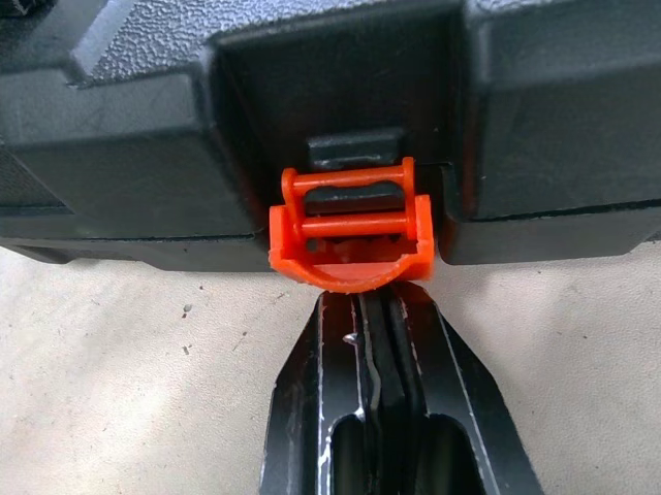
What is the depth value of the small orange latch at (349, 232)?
~7.2cm

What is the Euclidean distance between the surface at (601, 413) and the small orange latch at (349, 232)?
~6.1cm

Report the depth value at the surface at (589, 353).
~8.4cm

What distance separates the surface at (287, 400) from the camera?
~6.2cm

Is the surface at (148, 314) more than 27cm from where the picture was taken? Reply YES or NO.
NO

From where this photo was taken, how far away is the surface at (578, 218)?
~6.9cm

